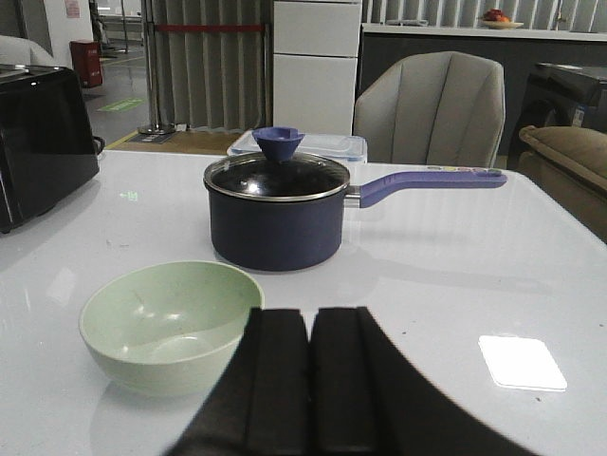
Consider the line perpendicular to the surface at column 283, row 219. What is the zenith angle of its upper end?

86°

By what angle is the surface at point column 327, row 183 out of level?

8°

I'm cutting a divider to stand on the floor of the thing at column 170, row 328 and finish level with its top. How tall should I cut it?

2.1 inches

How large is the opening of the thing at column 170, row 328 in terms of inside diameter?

5.2 inches

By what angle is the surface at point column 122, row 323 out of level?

78°

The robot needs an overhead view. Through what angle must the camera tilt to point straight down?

65°

